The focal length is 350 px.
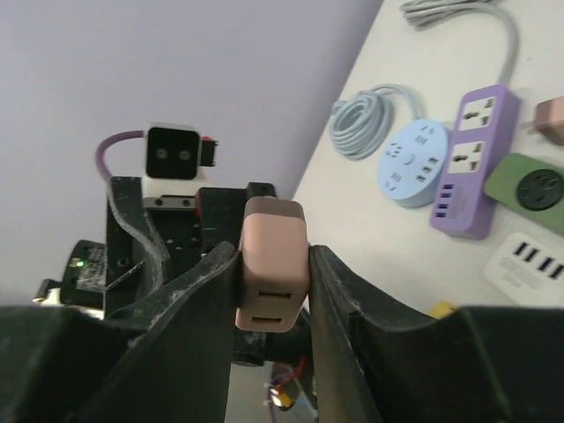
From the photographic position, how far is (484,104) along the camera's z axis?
35.5 cm

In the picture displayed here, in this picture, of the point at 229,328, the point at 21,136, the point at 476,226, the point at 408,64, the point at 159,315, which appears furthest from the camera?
the point at 21,136

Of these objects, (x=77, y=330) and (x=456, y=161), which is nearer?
(x=77, y=330)

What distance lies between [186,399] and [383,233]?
1.374 ft

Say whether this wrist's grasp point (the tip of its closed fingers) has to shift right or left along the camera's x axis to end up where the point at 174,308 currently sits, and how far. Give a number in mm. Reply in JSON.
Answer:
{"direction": "left", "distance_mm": 21}

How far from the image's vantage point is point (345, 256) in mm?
513

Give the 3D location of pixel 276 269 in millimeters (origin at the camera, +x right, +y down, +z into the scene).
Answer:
(-1, 22, 127)

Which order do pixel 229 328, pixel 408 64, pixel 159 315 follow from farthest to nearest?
1. pixel 408 64
2. pixel 229 328
3. pixel 159 315

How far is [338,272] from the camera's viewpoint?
0.345ft

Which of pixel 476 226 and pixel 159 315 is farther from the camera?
pixel 476 226

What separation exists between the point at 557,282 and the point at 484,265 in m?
0.080

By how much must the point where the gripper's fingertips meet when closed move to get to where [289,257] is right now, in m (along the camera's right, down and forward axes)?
(0.006, 0.000, -0.018)

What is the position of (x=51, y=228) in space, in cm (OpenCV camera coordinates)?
(-42.0, 3.7, 63.0)

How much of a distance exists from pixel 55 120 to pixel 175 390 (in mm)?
659

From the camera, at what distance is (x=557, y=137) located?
0.295 m

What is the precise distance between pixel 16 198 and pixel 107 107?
22.6cm

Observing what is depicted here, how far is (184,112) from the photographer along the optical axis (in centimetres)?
65.2

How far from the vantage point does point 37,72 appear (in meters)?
0.557

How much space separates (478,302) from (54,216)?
675mm

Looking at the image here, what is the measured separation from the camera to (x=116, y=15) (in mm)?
572

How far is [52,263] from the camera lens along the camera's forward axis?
25.53 inches

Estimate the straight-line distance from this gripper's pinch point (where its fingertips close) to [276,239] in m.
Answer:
0.016

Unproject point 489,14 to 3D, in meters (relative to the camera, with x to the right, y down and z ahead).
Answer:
(0.262, -0.243, 0.428)

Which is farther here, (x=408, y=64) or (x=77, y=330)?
(x=408, y=64)

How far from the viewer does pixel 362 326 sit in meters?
0.062

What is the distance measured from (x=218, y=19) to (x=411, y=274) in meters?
0.546

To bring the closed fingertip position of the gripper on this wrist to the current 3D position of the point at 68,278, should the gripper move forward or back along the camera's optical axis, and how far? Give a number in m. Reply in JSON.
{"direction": "forward", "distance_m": 0.121}
